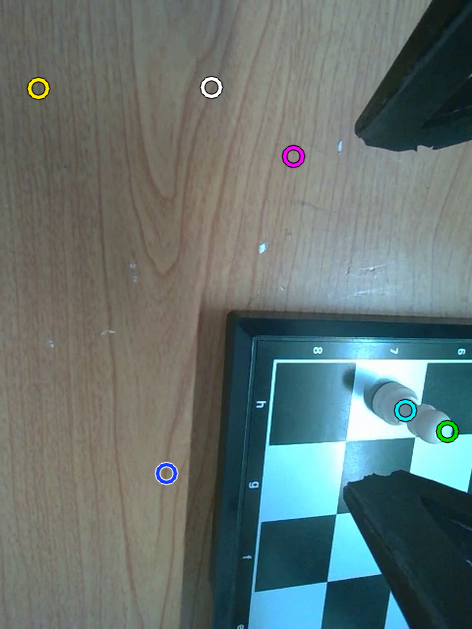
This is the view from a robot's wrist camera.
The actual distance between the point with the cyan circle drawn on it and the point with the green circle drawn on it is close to 15 millimetres.
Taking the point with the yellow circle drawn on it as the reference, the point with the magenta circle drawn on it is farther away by 22 millimetres.
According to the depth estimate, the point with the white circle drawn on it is 130 millimetres from the camera.
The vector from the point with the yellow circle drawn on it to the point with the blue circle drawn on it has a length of 141 millimetres.
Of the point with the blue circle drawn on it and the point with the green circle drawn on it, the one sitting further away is the point with the blue circle drawn on it.
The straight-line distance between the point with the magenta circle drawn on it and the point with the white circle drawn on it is 37 millimetres.
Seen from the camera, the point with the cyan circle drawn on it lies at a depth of 136 millimetres.
